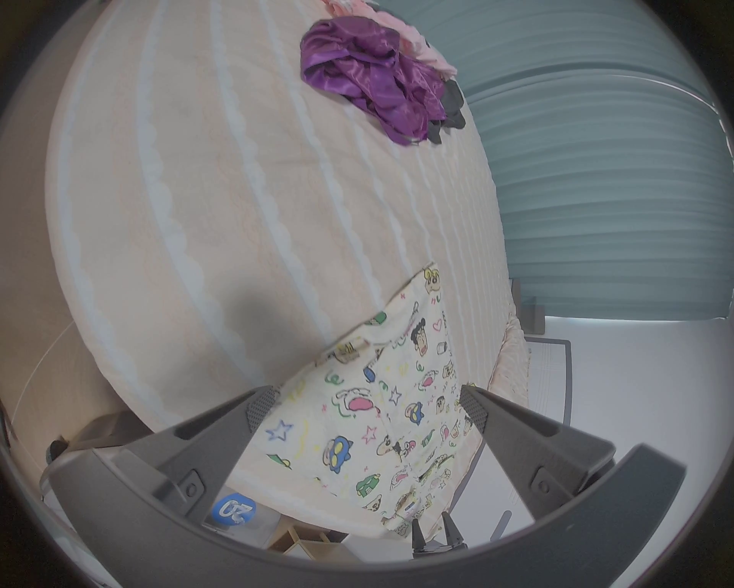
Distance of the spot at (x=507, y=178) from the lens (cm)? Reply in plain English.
In camera coordinates, the spot at (x=507, y=178) has a depth of 103.2 centimetres.
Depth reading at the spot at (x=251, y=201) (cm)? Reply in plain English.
From the lens, the spot at (x=251, y=201) is about 13.6 centimetres away.
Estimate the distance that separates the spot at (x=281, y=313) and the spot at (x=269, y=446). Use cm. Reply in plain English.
In the real scene, the spot at (x=281, y=313) and the spot at (x=269, y=446) are separated by 11.3 centimetres, point to point.
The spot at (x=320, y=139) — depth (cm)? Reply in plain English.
The spot at (x=320, y=139) sits 17.8 centimetres from the camera.
